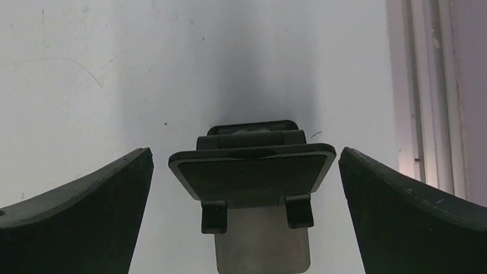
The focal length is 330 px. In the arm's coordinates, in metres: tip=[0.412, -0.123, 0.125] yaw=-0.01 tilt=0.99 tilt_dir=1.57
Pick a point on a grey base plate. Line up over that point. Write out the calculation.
Grey base plate: at (259, 245)
Where the gripper would land: (244, 154)
Offset right in the picture ≈ 0.007 m
Offset up in the picture ≈ -0.068 m
Picture right, in the arm's axes = (cos(yaw), sin(yaw)) = (cos(-0.01), sin(-0.01)) = (1.000, -0.010)
Picture up, in the arm's axes = (-sin(yaw), cos(yaw)) = (0.010, 1.000)
Move = offset right × picture right + offset up × picture up = 0.007 × (1.000, -0.010) + (-0.068) × (0.010, 1.000) = (0.006, -0.068) m
New position = tip + move = (0.412, -0.123) + (0.006, -0.068) = (0.418, -0.191) m
Length of the move = √(0.006² + (-0.068)²) = 0.068 m
Lined up before moving (within 0.02 m)? 0.068 ≥ 0.02, so no
